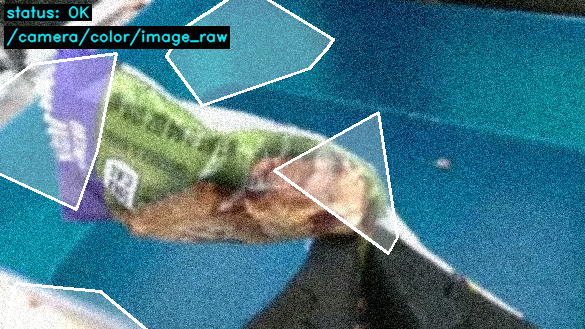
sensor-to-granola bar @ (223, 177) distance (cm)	9.2
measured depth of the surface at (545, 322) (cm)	16.8
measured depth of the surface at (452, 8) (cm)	20.3
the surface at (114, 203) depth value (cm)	10.2
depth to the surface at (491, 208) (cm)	20.7
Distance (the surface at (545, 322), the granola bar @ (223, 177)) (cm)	14.8
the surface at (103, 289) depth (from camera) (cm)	20.9
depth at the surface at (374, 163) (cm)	23.7
